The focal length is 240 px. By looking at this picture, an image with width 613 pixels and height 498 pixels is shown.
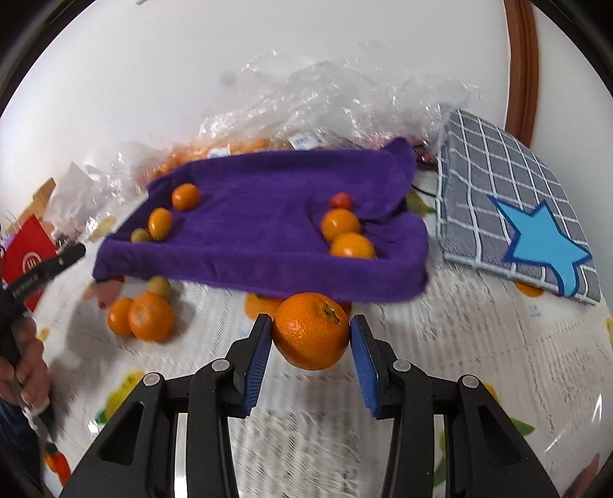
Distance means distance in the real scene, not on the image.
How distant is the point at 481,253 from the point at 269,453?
0.707 ft

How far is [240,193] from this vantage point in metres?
0.296

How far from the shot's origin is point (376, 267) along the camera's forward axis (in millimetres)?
150

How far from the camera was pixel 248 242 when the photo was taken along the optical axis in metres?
0.225

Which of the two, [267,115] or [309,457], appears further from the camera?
[267,115]

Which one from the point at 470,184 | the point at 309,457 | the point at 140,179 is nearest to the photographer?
the point at 309,457

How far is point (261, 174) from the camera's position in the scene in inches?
12.76

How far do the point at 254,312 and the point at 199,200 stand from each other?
0.207 meters

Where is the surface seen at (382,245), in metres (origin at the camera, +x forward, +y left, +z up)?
(0.196, -0.062, 0.013)

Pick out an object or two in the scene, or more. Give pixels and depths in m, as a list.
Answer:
- small greenish fruit [159,285]: 0.176 m
- tablecloth [479,364]: 0.122 m

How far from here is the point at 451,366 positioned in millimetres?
127

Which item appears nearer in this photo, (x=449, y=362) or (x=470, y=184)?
(x=449, y=362)

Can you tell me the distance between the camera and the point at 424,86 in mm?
225

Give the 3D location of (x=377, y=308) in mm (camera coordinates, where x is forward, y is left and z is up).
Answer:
(165, -48, -35)

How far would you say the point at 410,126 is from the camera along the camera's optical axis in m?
0.274

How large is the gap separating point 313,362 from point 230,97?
46.2 centimetres

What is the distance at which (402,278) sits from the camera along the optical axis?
5.91 inches

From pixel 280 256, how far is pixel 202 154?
1.149 ft
